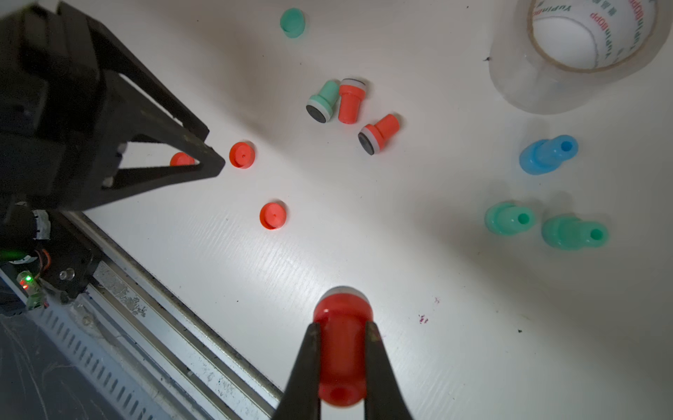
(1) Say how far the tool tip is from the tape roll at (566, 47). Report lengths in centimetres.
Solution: 29.3 centimetres
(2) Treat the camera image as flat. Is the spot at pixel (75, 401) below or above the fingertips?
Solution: below
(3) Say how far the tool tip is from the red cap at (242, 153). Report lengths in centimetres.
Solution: 22.0 centimetres
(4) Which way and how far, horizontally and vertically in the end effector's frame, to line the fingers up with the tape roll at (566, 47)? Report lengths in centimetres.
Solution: 19.8 centimetres to the right and 11.2 centimetres up
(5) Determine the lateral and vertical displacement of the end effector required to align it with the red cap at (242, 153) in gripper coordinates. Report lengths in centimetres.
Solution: 11.1 centimetres to the left and 2.1 centimetres up
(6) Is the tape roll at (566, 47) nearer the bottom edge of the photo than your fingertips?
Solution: no
